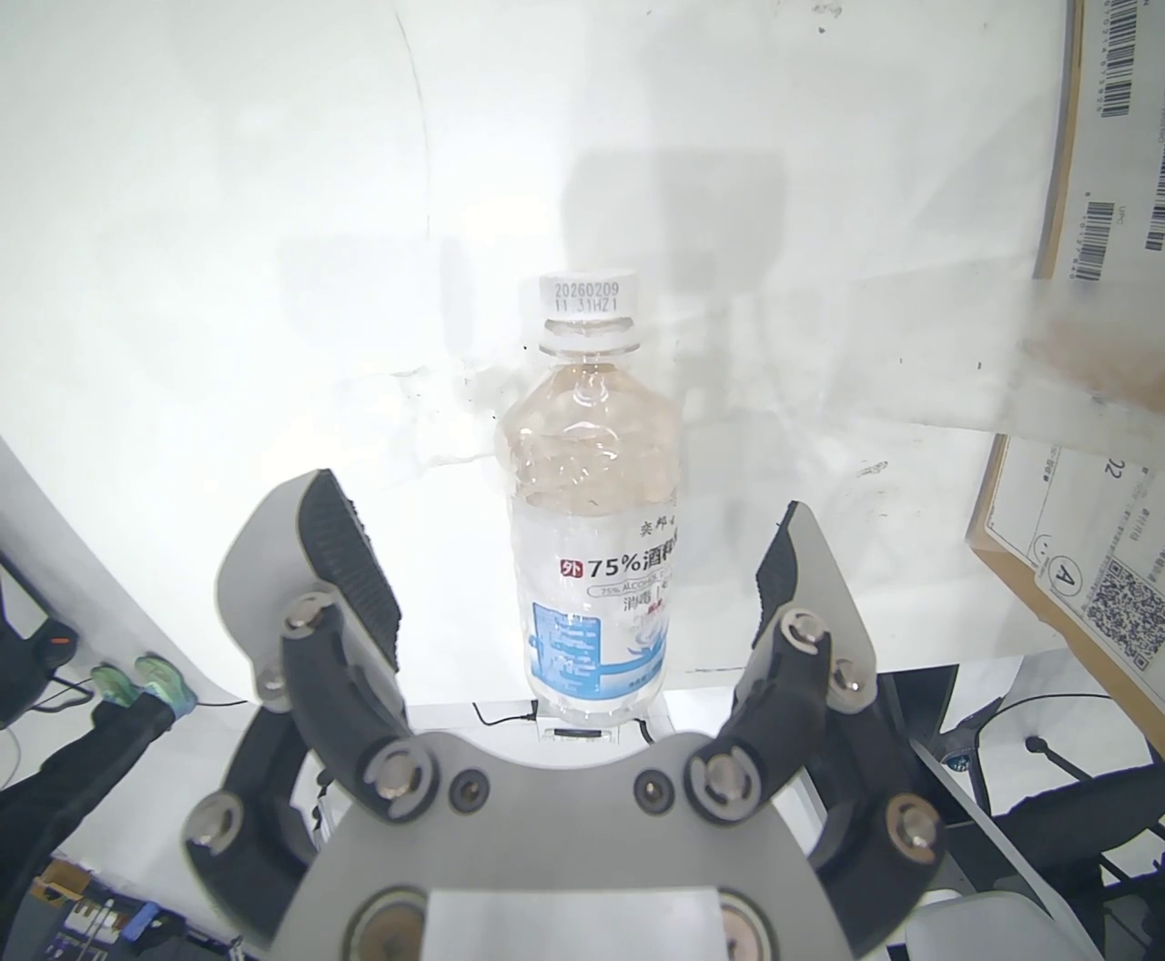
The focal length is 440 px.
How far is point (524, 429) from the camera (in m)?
0.139
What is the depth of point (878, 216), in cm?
13.8
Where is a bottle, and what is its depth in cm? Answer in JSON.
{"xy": [588, 449], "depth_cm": 13.2}
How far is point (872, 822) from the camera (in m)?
0.062
